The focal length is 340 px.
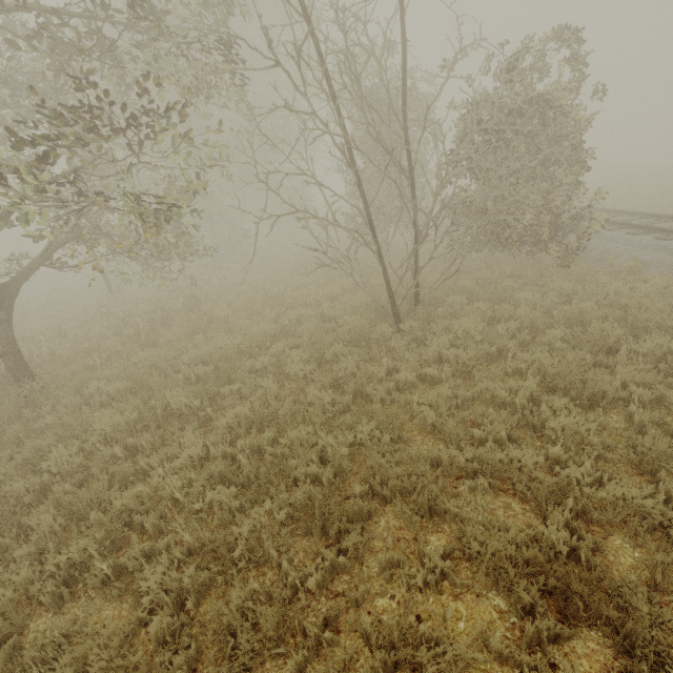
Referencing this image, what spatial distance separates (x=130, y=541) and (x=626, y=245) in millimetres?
14070

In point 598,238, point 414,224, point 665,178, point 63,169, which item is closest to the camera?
point 414,224

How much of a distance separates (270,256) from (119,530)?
51.7 ft

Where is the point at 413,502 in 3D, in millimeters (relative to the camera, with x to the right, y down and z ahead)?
(941, 2017, 4098)

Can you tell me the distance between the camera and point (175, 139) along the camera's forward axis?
556 centimetres

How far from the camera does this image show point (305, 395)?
5984mm

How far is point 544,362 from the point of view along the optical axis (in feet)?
18.5

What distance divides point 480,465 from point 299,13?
690cm

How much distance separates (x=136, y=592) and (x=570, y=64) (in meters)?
12.8

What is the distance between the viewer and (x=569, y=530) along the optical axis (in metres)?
3.53

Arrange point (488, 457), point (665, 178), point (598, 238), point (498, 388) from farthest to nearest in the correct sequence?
point (665, 178)
point (598, 238)
point (498, 388)
point (488, 457)

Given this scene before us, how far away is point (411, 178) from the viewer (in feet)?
22.6

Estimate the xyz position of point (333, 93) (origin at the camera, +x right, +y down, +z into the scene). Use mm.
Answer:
(-44, -4109, 5680)

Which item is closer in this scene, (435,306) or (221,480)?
(221,480)

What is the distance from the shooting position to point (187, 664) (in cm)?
295

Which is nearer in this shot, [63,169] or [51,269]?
[63,169]

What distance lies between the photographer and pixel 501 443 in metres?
4.68

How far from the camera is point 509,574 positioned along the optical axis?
2957mm

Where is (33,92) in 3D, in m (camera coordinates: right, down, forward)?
(-3.93, -3.16, 4.36)

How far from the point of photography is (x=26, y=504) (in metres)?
4.63

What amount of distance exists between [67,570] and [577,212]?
517 inches

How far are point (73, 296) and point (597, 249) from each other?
835 inches

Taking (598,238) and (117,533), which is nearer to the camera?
(117,533)
